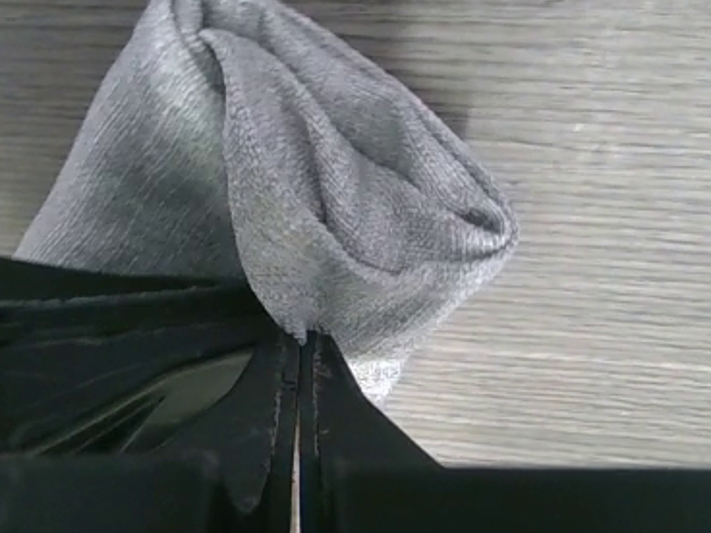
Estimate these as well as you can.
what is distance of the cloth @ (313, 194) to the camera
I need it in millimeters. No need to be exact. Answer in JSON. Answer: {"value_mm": 126}
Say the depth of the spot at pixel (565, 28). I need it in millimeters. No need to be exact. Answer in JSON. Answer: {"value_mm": 138}
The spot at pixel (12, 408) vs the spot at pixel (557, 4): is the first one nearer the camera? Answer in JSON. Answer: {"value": true}
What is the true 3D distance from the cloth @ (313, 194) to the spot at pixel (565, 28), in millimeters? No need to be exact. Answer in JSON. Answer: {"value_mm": 56}
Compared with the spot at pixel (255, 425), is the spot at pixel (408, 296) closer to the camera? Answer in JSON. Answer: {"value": false}
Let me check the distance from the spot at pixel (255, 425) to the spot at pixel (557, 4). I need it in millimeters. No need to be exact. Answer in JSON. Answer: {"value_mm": 92}
